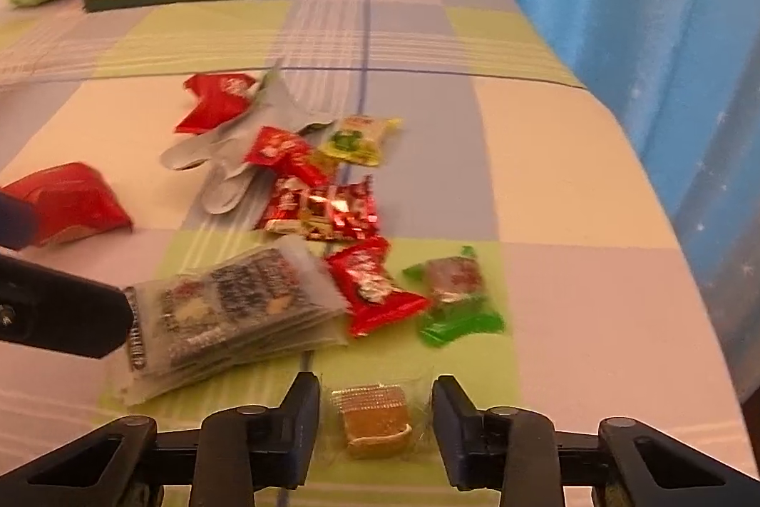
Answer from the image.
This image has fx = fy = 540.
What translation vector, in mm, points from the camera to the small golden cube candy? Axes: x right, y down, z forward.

[0, 46, 161]

